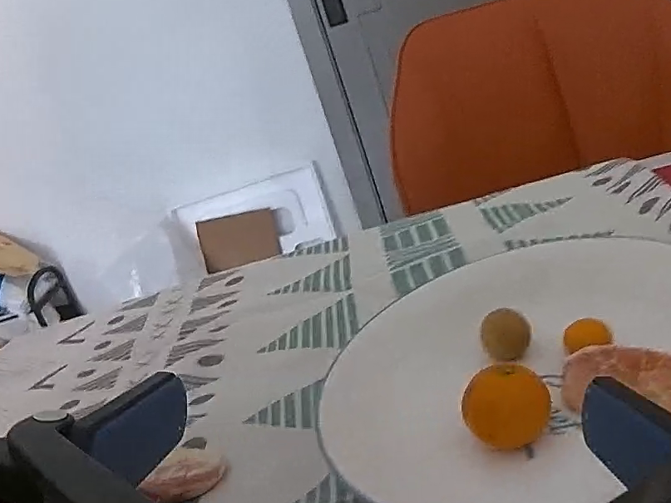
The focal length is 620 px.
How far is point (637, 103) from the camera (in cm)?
75.5
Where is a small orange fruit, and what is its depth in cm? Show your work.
Pixel: (509, 403)
Edge pixels: (476, 436), (536, 375)
Apparent size = sqrt((536 - 476)^2 + (436 - 375)^2) = 86 px
True size ≈ 3.6 cm
Depth = focal length * true size / apparent size = 620 * 3.6 / 86 = 26.0 cm
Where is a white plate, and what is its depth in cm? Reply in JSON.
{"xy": [393, 434], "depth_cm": 27.4}
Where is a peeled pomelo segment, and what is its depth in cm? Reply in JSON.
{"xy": [652, 373], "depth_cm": 24.3}
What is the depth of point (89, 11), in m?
1.601
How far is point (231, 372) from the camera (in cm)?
39.7
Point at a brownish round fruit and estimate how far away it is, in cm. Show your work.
Pixel: (504, 332)
Edge pixels: (480, 335), (530, 335)
Apparent size = 530 - 480 = 50 px
True size ≈ 2.6 cm
Depth = focal length * true size / apparent size = 620 * 2.6 / 50 = 32.2 cm
